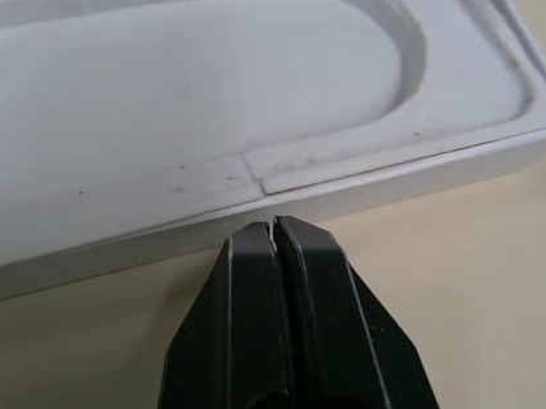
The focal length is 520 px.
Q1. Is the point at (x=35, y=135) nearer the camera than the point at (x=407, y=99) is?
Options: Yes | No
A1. Yes

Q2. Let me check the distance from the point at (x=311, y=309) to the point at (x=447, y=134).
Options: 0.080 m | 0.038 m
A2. 0.080 m

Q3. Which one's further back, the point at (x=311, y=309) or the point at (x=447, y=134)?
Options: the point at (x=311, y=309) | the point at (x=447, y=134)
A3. the point at (x=447, y=134)

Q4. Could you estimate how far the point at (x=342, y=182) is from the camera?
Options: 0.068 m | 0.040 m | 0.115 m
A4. 0.115 m

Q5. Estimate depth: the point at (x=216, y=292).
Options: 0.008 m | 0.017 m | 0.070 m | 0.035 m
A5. 0.070 m

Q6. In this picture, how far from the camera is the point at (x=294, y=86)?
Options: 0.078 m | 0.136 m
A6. 0.136 m

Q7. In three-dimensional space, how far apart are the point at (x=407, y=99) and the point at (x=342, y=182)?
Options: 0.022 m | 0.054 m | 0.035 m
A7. 0.035 m

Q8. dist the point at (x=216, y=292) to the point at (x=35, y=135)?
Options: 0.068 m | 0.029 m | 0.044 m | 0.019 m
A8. 0.068 m

